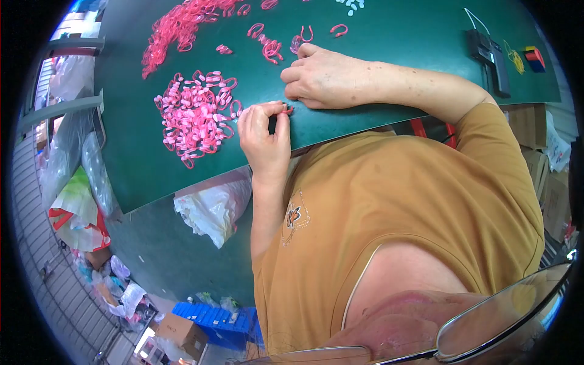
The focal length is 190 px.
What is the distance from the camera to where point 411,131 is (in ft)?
3.050

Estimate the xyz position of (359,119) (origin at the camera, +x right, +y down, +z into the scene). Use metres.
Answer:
(0.105, -0.115, 0.301)

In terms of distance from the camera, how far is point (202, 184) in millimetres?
814

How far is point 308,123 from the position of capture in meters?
0.313

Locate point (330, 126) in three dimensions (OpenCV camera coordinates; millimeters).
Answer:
(53, -100, 309)

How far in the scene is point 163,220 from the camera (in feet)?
5.049

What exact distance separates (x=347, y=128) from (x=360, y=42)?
168 millimetres

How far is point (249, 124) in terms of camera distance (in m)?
0.255

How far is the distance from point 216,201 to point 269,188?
616mm

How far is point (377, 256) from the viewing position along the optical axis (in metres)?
0.164

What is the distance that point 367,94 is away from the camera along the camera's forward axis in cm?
20.9

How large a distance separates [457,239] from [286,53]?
36.6 centimetres

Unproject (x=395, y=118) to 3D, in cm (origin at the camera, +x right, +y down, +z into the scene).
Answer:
(17.4, -11.9, 29.1)

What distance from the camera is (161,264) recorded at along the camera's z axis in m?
1.941

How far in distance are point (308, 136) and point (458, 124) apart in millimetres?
262

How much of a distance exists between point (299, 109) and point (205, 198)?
0.694 meters

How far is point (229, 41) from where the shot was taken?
0.886 feet

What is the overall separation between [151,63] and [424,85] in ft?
1.866
